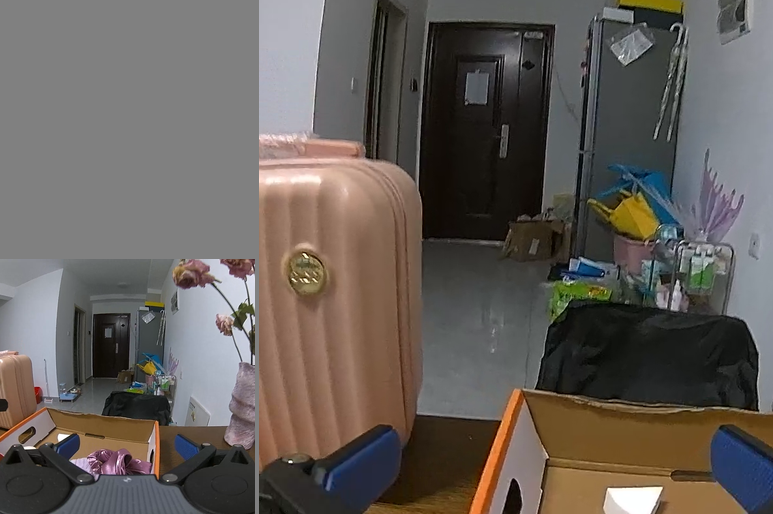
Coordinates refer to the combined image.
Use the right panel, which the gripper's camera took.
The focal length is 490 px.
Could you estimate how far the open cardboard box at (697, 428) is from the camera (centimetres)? 35.0 centimetres.
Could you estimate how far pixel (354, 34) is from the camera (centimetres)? 267.1 centimetres.
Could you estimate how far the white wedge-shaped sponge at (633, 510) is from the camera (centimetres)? 29.8 centimetres.
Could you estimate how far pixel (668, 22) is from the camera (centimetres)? 262.4 centimetres.
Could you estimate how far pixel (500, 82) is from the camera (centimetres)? 440.3 centimetres.
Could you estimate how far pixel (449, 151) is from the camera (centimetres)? 456.3 centimetres.
